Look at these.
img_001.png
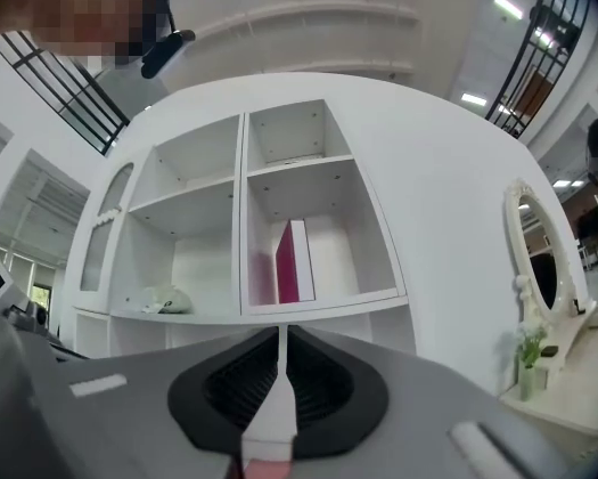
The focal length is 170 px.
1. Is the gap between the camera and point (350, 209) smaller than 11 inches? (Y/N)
N
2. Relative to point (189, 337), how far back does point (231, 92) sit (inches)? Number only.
20.7
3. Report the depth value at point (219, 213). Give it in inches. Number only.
20.2
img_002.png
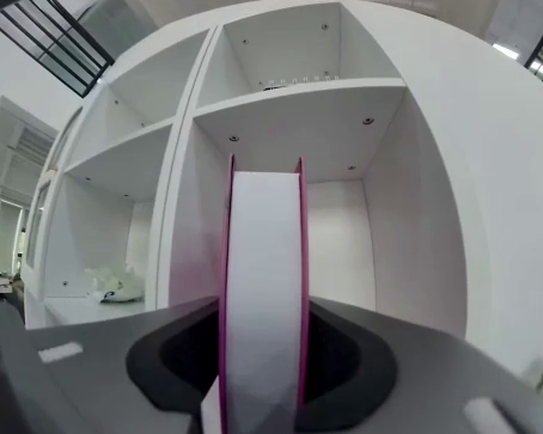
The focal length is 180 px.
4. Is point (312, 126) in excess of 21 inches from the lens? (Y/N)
N
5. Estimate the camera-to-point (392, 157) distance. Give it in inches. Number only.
8.6
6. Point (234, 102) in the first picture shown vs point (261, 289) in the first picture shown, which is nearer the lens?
point (261, 289) in the first picture shown
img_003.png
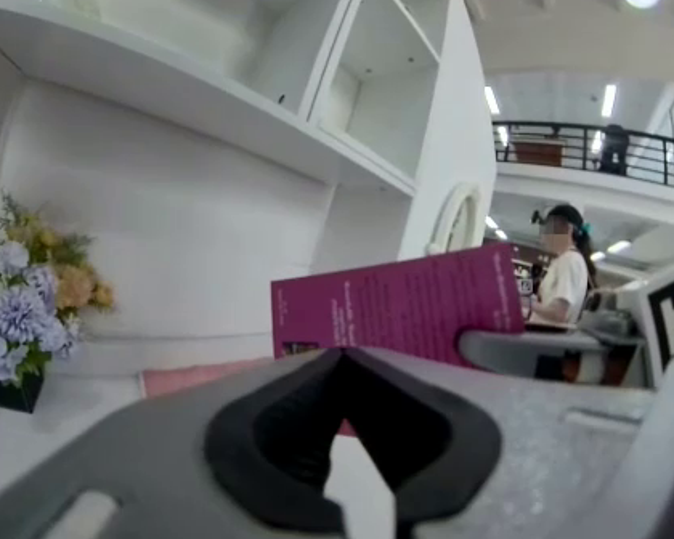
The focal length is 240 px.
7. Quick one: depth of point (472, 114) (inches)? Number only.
47.0
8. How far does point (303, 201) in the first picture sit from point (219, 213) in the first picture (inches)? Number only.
10.6
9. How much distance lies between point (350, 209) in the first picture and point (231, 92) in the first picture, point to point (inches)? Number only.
51.0
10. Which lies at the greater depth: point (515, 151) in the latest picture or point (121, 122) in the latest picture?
point (515, 151) in the latest picture
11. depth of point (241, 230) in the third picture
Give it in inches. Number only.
19.6
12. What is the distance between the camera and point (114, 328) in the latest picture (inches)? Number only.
14.8
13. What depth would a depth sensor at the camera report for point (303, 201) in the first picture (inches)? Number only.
20.4
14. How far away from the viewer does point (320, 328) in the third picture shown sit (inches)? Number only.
8.7
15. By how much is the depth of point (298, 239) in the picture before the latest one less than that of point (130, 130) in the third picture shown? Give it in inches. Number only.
7.6
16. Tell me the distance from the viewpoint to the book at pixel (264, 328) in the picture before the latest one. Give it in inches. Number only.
3.3
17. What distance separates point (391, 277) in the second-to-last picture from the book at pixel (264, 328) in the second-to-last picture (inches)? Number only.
10.0
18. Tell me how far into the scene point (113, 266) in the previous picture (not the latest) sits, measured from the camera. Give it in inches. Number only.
16.6
